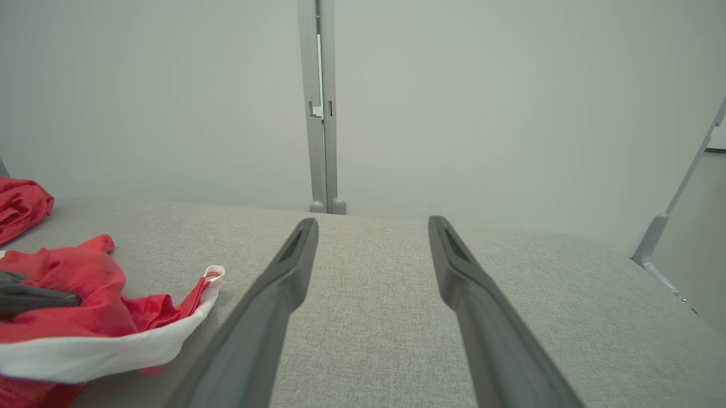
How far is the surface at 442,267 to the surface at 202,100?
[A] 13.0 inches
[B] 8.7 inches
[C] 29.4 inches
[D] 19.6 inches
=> C
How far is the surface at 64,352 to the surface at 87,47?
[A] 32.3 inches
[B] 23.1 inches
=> A
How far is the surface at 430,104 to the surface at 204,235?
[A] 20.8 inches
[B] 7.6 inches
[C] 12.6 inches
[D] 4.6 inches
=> A
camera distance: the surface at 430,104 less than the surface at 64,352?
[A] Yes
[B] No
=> B
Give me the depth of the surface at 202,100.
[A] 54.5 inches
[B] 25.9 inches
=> B
